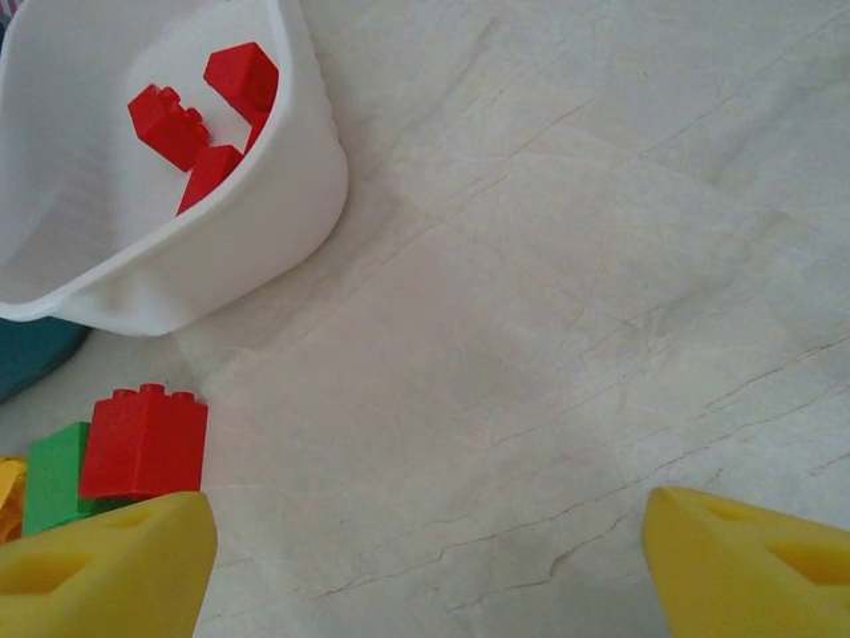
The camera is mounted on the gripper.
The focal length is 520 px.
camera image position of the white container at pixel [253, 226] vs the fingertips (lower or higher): higher
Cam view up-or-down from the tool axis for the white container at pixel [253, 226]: up
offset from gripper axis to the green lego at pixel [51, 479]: left: 152 millimetres; down: 78 millimetres
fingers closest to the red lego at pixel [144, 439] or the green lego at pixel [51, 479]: the red lego
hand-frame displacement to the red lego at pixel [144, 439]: left: 106 millimetres; down: 55 millimetres; forward: 88 millimetres
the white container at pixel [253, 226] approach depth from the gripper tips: 119 millimetres
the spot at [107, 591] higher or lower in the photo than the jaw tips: lower
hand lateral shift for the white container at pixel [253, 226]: left: 63 millimetres
